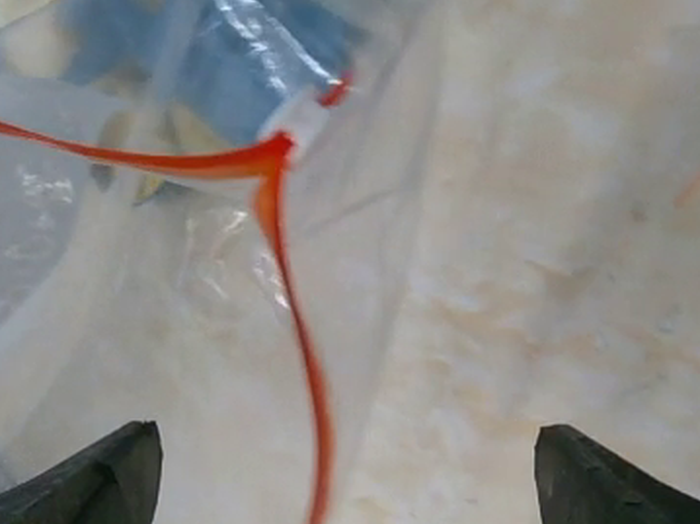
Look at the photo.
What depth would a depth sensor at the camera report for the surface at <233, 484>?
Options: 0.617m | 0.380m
0.380m
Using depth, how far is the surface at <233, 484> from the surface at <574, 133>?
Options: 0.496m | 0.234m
0.234m
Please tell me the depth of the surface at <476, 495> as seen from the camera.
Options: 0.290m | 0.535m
0.290m
